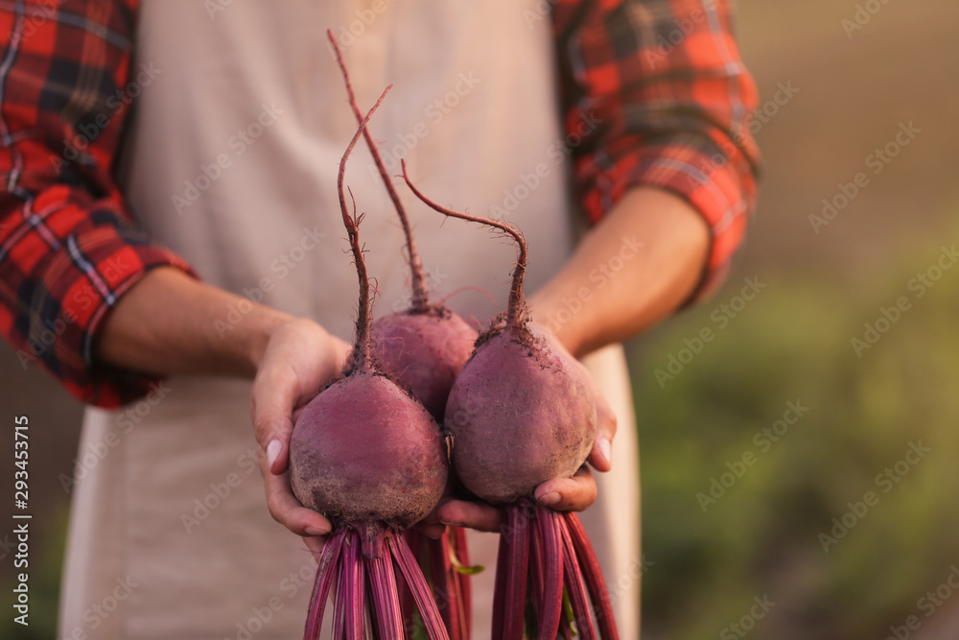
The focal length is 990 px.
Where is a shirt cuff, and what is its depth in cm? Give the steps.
Location: (86, 310)
Endpoints: (71, 392), (109, 225)
Apparent size = sqrt((109 - 71)**2 + (392 - 225)**2) = 171 px
Actual size ~ 10.9 cm
Distance = focal length * actual size / apparent size = 990 * 10.9 / 171 = 63.1 cm
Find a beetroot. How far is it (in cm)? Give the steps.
Location: (422, 325)
Endpoints: (330, 32), (442, 417)
Apparent size = sqrt((442 - 330)**2 + (417 - 32)**2) = 401 px
Actual size ~ 23.3 cm
Distance = focal length * actual size / apparent size = 990 * 23.3 / 401 = 57.5 cm
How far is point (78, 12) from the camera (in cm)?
63.9
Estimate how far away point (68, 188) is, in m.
0.651
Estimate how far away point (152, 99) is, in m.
0.693
